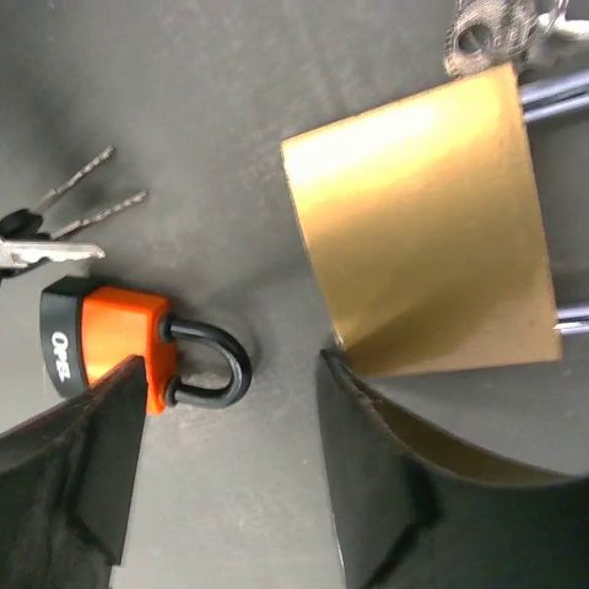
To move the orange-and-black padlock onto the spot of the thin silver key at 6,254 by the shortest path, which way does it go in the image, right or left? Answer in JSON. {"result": "left"}
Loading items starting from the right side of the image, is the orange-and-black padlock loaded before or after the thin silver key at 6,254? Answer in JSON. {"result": "before"}
